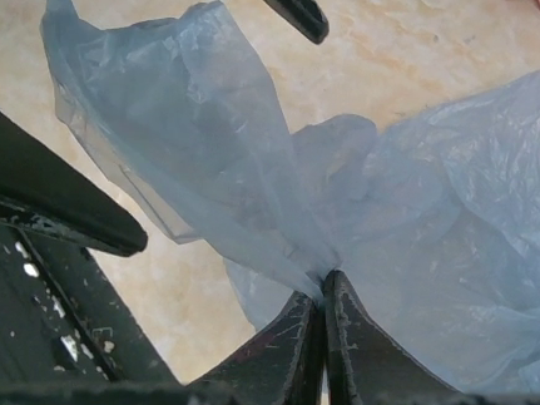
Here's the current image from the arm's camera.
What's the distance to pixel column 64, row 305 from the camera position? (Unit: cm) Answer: Roughly 37.6 cm.
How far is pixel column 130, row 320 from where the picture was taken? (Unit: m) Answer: Looks like 0.369 m.
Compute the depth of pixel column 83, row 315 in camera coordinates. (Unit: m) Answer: That's 0.373 m.
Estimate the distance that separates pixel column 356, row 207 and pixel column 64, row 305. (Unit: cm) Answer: Just about 21.0 cm.
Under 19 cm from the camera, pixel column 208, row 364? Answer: no
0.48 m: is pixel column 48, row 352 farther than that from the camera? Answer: no
